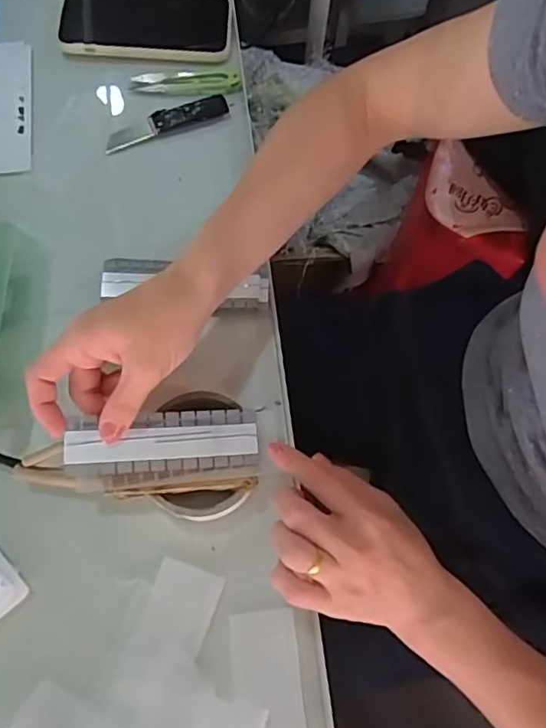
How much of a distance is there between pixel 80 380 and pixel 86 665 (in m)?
0.190

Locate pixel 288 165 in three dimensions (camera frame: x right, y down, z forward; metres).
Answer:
(0.011, -0.139, 0.405)

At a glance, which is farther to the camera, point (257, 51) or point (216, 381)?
point (257, 51)

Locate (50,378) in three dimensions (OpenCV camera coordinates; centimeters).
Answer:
(-14.1, 0.9, 37.1)

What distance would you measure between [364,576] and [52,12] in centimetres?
59.1

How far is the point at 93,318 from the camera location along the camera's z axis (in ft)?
1.196

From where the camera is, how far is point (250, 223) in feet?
1.289

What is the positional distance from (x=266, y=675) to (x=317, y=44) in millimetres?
1231

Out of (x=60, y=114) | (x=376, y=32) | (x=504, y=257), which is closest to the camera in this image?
(x=60, y=114)

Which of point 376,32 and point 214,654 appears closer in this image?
point 214,654

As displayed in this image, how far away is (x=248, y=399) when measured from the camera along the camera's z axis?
0.453 meters

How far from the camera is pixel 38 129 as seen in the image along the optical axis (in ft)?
1.730

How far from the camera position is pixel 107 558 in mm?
416

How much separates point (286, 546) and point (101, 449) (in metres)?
0.136

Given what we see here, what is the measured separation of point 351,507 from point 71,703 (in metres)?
0.217

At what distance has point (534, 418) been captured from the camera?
1.325 ft

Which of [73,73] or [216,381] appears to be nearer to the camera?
[216,381]

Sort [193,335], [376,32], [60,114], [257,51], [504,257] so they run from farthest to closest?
[376,32] → [257,51] → [504,257] → [60,114] → [193,335]

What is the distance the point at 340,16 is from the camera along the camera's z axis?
1.439 metres

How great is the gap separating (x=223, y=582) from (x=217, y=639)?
0.035 meters

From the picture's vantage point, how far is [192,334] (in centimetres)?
38.1

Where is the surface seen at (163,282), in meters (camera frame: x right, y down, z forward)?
(-0.071, -0.053, 0.378)

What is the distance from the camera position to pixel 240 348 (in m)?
0.468
